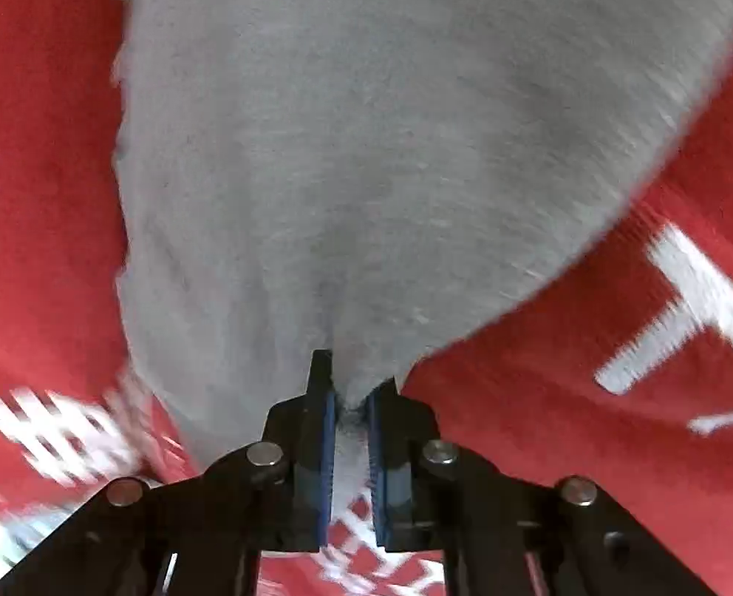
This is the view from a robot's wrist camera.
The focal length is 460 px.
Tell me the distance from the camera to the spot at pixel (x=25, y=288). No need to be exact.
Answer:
342 mm
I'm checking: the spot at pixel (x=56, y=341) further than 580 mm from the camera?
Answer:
no
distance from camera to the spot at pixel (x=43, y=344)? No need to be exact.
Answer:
409 mm
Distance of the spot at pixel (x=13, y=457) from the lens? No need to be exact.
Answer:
546 mm
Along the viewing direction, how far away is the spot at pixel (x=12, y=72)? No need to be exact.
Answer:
205 mm
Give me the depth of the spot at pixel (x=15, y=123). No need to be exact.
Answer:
233 mm
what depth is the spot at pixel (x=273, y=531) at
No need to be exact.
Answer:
74 mm
